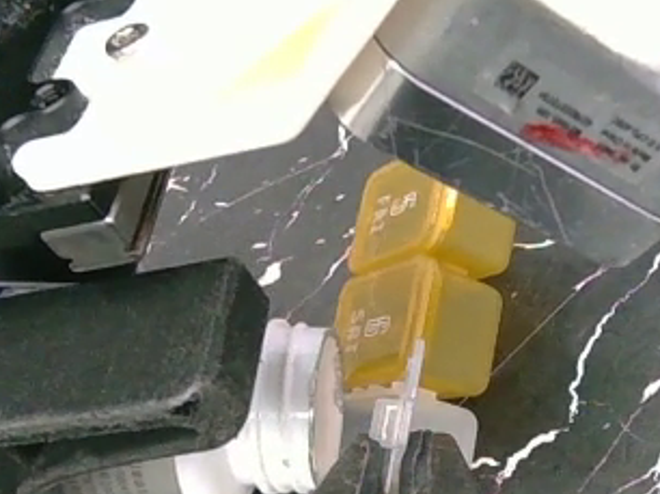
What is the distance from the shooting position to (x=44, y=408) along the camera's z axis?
97 millimetres

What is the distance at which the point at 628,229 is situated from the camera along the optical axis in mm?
88

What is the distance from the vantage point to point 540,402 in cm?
20.3

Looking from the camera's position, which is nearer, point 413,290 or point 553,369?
point 413,290

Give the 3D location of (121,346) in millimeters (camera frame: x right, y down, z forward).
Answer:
(-23, 11, 99)

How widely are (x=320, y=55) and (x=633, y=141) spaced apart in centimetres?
3.0

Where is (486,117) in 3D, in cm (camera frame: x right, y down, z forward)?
(1.5, -1.2, 7.9)

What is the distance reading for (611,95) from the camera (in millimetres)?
75

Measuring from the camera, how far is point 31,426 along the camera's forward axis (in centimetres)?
9.7

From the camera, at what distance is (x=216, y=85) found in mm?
78

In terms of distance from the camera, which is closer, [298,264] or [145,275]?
[145,275]

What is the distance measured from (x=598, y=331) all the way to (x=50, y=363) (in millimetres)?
144

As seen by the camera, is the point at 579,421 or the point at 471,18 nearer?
the point at 471,18

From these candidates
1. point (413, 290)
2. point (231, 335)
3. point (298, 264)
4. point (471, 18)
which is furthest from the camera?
point (298, 264)

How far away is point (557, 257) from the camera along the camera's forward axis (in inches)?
8.63

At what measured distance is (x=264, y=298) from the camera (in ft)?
0.350

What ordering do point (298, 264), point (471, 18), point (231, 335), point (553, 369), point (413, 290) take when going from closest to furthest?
1. point (471, 18)
2. point (231, 335)
3. point (413, 290)
4. point (553, 369)
5. point (298, 264)

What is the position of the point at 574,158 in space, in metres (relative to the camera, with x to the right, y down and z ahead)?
(0.024, -0.009, 0.081)

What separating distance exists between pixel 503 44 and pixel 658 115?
16 mm

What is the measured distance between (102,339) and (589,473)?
0.131 m

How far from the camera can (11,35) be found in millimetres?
105

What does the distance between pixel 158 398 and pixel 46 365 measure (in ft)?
0.056
